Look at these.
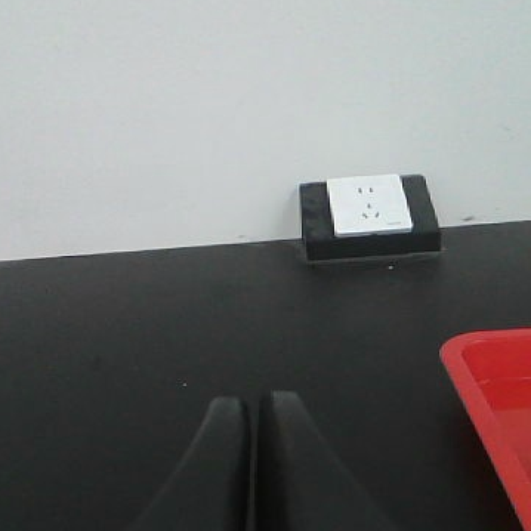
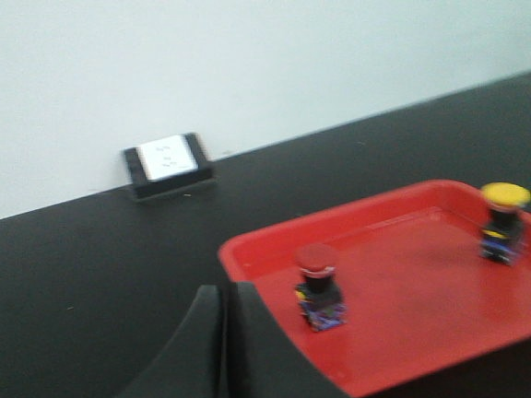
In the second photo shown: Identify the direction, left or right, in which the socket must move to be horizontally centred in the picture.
right
